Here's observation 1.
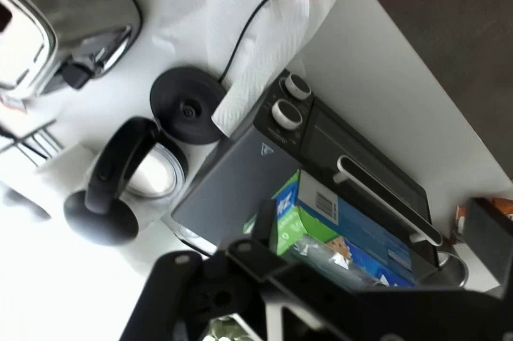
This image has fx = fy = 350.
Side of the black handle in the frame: left.
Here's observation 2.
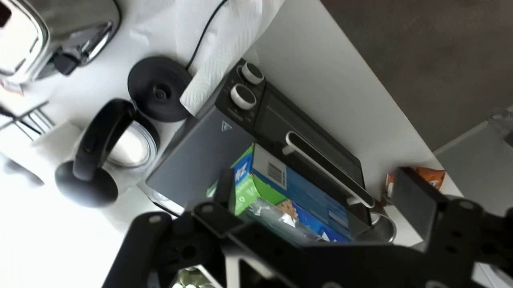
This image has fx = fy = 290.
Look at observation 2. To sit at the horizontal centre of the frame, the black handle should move right.
